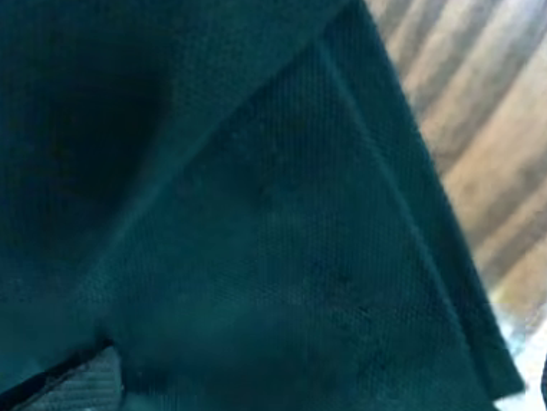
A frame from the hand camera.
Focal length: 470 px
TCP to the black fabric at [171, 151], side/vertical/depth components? Left 2.7cm, then up 4.5cm, then forward 0.1cm.
